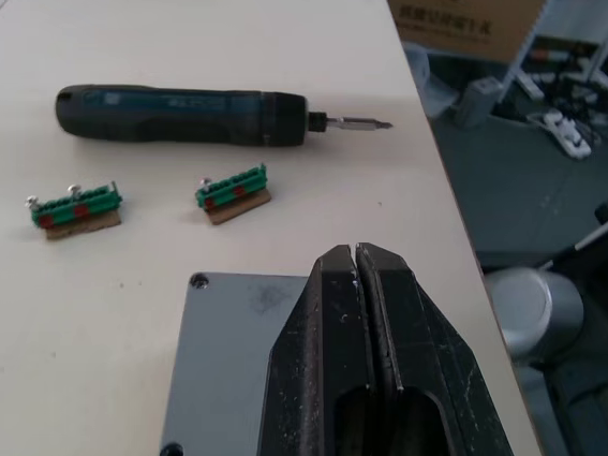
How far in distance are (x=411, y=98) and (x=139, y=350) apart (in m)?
0.31

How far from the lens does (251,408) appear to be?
0.492 ft

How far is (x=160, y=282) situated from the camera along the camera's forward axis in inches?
9.36

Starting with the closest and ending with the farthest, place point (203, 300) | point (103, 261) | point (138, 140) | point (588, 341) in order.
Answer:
point (203, 300) → point (103, 261) → point (138, 140) → point (588, 341)

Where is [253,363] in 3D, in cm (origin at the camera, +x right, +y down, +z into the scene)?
(-1.9, 5.1, 16.0)

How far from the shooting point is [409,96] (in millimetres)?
386

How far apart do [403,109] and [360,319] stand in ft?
1.10

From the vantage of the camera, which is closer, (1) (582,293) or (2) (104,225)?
(2) (104,225)

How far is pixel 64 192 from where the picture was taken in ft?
0.88

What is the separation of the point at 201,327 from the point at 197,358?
13 millimetres

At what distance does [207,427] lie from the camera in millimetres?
145

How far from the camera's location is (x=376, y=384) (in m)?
0.06

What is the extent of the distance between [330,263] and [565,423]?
346 mm

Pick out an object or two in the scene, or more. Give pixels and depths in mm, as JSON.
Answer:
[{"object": "flat grey lid", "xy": [223, 369], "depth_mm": 157}]

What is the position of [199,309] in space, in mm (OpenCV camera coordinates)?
(-42, 33, 172)

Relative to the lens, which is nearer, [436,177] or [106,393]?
[106,393]

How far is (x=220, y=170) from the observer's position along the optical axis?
295mm

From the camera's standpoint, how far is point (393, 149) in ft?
1.10
